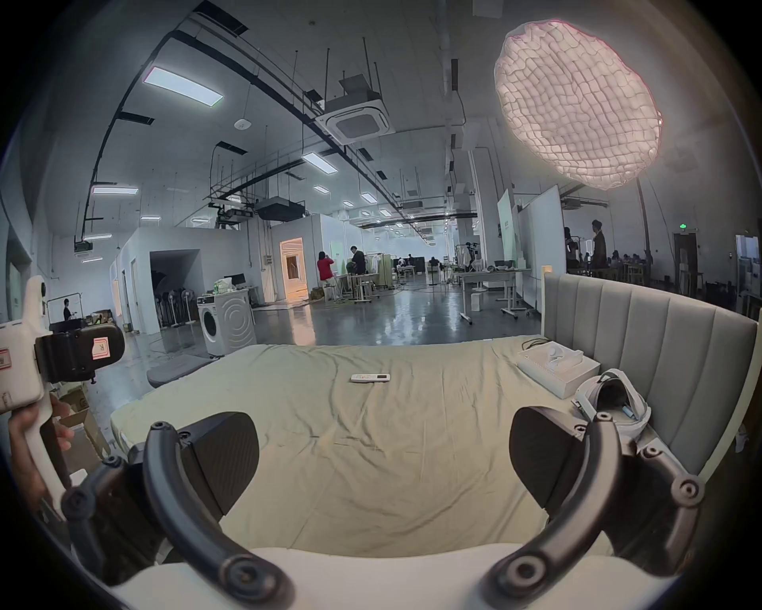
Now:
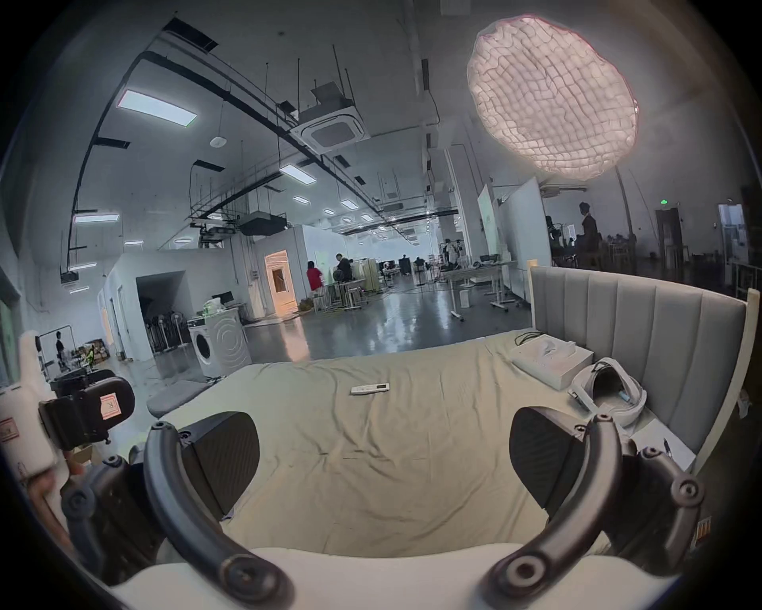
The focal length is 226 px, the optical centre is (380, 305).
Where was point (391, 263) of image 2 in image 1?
[405, 261]
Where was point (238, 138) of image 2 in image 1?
[263, 122]
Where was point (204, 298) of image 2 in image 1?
[216, 278]
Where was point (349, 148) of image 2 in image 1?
[372, 141]
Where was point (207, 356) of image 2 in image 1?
[213, 334]
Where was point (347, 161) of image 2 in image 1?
[370, 155]
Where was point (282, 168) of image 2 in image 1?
[305, 156]
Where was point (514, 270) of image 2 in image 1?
[528, 278]
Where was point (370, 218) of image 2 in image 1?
[388, 213]
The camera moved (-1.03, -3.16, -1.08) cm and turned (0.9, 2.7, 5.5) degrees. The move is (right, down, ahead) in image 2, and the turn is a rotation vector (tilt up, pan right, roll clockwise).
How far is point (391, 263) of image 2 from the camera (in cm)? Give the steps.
Match in image 1: (405, 261)
Lens distortion: small
Corrected for the turn = (405, 261) rotated by (-0.9, -2.7, -5.5) degrees = (390, 263)
Shift in x = 390 - 391 = -1 px, too small to triangulate
Depth by eye ≈ 732.1 cm
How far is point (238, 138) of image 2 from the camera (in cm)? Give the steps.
Match in image 1: (263, 122)
Lens distortion: too large to triangulate
Depth by eye ≈ 390.5 cm
